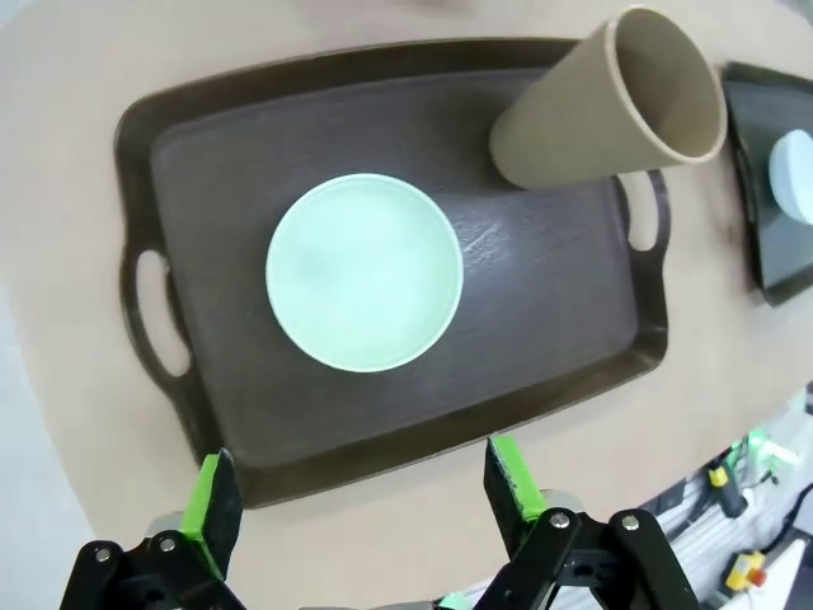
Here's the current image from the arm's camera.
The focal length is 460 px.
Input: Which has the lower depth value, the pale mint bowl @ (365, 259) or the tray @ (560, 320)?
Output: pale mint bowl
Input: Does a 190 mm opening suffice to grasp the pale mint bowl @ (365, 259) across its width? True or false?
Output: true
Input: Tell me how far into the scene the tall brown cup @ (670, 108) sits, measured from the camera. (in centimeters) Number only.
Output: 22.4
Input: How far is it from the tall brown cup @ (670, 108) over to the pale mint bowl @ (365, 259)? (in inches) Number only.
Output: 8.3
